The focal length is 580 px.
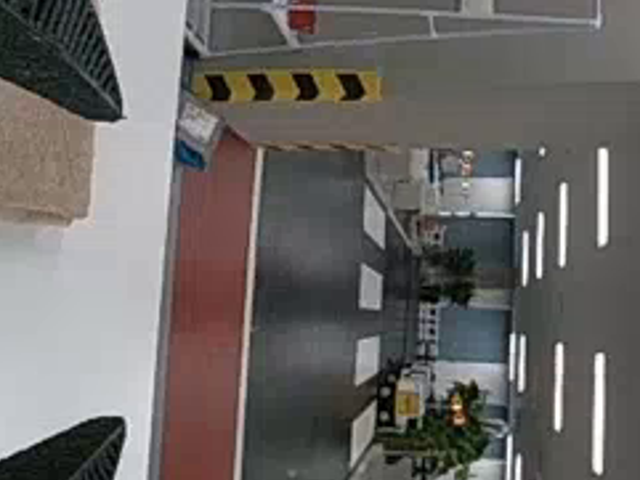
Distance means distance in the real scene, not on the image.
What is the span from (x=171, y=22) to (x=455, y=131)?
222.4cm

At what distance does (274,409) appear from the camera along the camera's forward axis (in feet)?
12.33

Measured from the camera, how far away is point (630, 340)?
4923 millimetres

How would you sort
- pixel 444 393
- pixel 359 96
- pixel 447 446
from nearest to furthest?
pixel 359 96 < pixel 447 446 < pixel 444 393

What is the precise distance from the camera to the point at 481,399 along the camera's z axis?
9862mm

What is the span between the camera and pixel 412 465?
946.6 centimetres

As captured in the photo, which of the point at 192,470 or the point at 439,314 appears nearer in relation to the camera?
the point at 192,470

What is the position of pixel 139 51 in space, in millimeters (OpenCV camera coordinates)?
(-184, -192, 608)

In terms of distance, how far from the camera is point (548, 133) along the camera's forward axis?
2644 millimetres

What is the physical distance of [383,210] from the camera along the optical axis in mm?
8784

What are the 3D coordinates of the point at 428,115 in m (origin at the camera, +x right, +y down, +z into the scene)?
(0.481, -0.547, 2.538)

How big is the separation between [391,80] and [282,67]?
0.46 m

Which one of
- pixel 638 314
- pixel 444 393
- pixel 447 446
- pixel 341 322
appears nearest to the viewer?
pixel 638 314

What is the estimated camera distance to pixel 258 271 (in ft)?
11.24

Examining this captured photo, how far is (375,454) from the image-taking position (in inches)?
321.95

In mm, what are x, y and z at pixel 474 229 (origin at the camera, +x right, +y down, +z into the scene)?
(2764, -185, 10209)

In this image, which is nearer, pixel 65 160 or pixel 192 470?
pixel 65 160

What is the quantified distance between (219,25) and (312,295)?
257.8 centimetres

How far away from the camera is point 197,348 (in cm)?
263.8

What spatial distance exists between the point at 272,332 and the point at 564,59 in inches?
92.90

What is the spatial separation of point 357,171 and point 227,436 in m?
4.05

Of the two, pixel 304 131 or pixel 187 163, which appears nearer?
pixel 187 163

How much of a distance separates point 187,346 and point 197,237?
48.4cm
